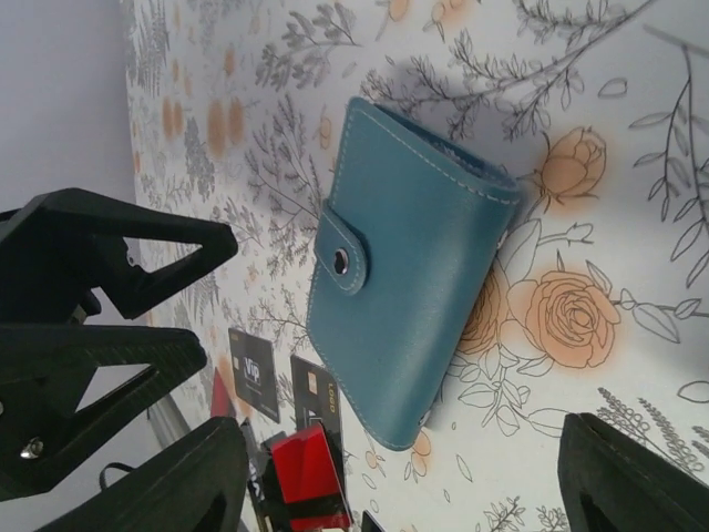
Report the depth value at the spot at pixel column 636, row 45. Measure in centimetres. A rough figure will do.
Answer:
10 centimetres
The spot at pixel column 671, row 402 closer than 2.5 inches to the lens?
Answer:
no
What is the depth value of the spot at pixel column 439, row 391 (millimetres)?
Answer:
171 millimetres
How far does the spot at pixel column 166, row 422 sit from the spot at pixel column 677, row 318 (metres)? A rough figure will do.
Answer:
0.66 metres
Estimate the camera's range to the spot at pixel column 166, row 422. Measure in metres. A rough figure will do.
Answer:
0.65 metres
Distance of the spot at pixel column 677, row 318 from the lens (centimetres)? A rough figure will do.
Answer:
10 centimetres
